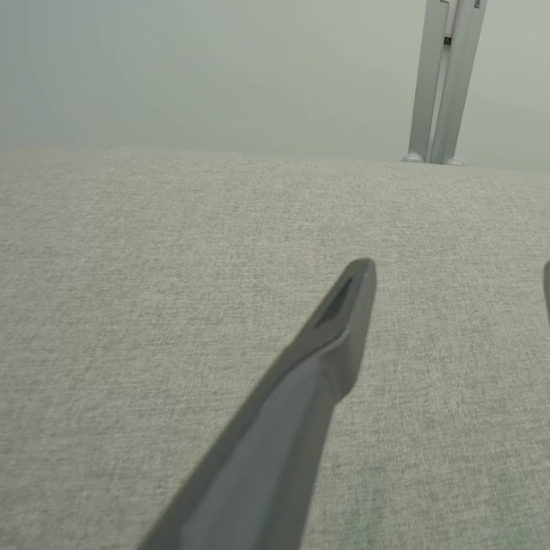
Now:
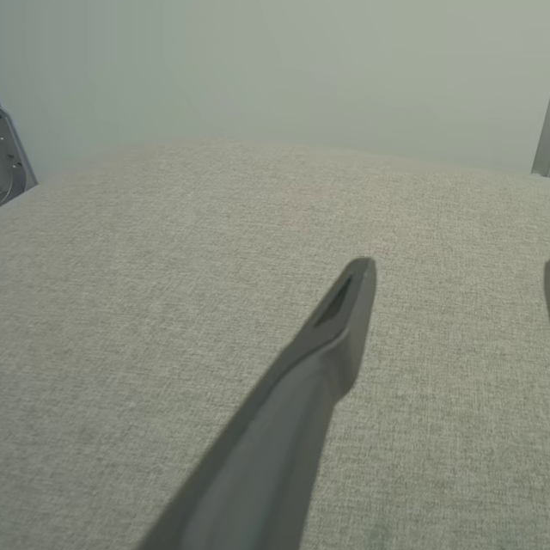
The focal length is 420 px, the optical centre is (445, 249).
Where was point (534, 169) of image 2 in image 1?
[411, 150]
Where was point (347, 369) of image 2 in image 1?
on the gripper
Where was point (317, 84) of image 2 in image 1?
[123, 61]
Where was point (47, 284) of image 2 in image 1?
out of view
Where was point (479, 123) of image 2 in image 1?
[342, 99]
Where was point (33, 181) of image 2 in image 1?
out of view
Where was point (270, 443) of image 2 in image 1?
on the gripper
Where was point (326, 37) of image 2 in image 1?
out of view
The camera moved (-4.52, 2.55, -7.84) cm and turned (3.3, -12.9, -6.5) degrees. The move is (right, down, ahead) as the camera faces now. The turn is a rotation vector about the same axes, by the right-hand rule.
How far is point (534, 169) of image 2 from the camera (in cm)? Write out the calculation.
Same point in image 1: (411, 150)
Lens distortion: small
Without the rotation = (411, 150) rotated by (-3.3, 12.9, 6.5) degrees = (516, 177)
Disparity in x = 516 - 534 = -18 px
Pixels from centre = 516 - 445 = 71 px
Depth = (focal length * move right - pixels from centre * move ahead) / disparity = (420 * (-4.52) - 71 * (-7.84)) / (-18) = (-1898.4 - (-556.64)) / (-18) = -1341.76 / (-18) = 74.5 cm
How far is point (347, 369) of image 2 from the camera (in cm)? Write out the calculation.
Same point in image 1: it moves with the camera, so can't triangulate
Estimated depth ≈ 8.4 cm
